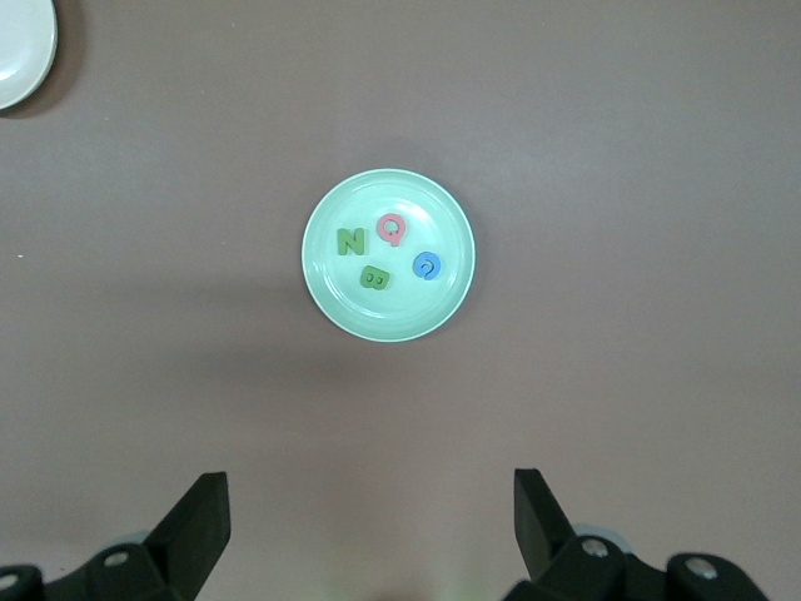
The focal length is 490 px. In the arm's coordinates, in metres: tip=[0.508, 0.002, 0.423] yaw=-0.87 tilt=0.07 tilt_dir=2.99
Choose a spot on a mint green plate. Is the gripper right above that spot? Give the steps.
Mint green plate: pixel (388, 259)
Where the gripper would land: (408, 296)
Offset right in the picture ≈ -0.023 m
Offset up in the picture ≈ 0.044 m
Picture right, in the arm's axes = (cos(yaw), sin(yaw)) = (cos(-0.87), sin(-0.87)) = (0.645, -0.764)
Picture up, in the arm's axes = (-sin(yaw), cos(yaw)) = (0.764, 0.645)
Move = offset right · picture right + offset up · picture up = -0.023 · (0.645, -0.764) + 0.044 · (0.764, 0.645) = (0.019, 0.046) m
Goal = tip + move = (0.508, 0.002) + (0.019, 0.046) = (0.527, 0.048) m
Distance to move = √(0.019² + 0.046²) = 0.050 m
Lined up (within 0.02 m)? 0.050 ≥ 0.02, so no
